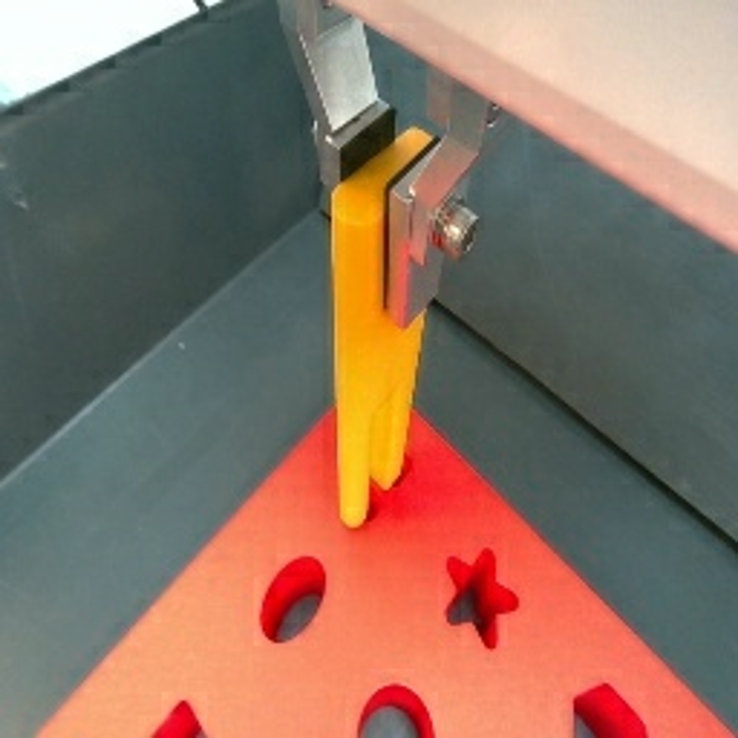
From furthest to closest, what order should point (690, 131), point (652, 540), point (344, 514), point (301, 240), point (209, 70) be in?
1. point (301, 240)
2. point (209, 70)
3. point (652, 540)
4. point (344, 514)
5. point (690, 131)

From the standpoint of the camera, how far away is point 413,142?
13.4cm

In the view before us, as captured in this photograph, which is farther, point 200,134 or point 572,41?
point 200,134

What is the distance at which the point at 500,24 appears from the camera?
7.0cm

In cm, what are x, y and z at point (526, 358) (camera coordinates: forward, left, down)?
(34.6, -12.7, -0.6)

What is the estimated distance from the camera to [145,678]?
209 millimetres

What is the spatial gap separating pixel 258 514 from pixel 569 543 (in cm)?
19.9

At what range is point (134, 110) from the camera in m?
0.306

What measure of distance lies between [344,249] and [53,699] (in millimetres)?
261

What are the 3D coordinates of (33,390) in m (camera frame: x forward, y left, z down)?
(0.309, 0.227, 0.011)

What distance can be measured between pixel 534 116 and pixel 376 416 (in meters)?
0.143

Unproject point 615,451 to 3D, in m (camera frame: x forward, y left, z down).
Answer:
(0.322, -0.184, 0.045)

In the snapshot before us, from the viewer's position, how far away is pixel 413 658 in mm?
214

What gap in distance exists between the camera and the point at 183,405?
33.9 cm

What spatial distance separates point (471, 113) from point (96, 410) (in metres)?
0.333

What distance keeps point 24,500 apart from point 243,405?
0.152 metres

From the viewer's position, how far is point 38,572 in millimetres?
280

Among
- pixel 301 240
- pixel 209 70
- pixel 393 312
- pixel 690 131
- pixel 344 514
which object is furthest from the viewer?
pixel 301 240

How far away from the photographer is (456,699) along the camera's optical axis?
8.10 inches

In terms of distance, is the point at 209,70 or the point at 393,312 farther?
the point at 209,70

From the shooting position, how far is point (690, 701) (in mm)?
206

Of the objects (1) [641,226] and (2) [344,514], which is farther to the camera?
(1) [641,226]

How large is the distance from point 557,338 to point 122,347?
1.086ft
